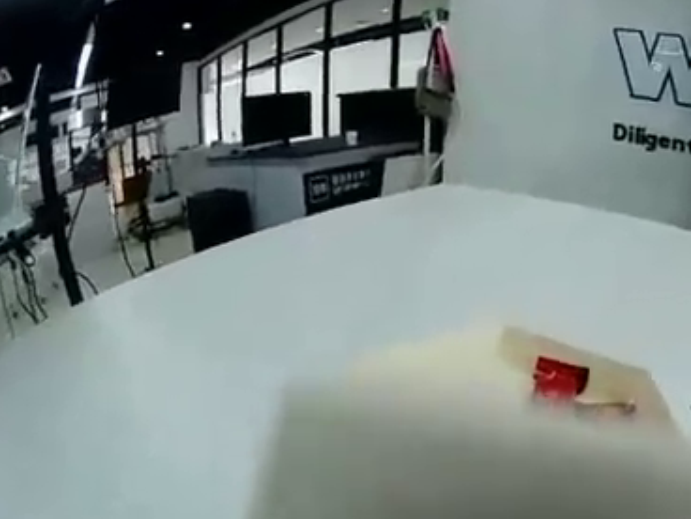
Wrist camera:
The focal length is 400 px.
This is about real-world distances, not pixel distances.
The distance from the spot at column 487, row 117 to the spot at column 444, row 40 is 1.9 ft.
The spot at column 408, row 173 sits 7.8 ft from the camera.
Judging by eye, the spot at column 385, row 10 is 10.6 ft from the camera.
